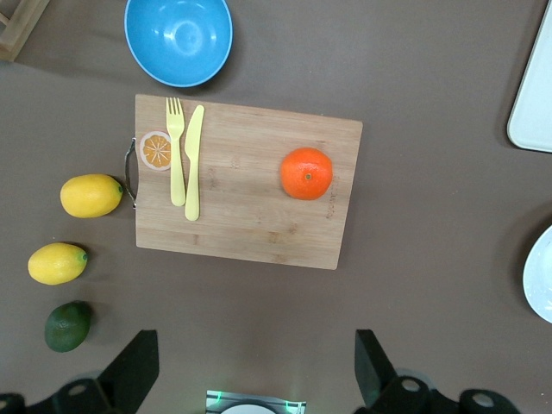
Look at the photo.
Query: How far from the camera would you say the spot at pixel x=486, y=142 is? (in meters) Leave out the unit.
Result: 0.504
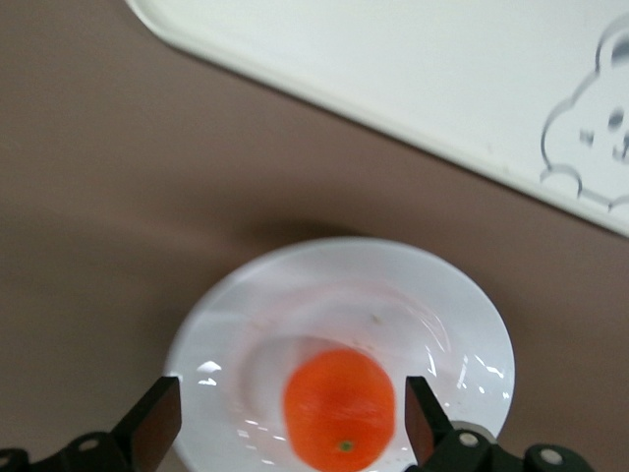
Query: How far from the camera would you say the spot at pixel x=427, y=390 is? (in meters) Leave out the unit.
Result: 0.134
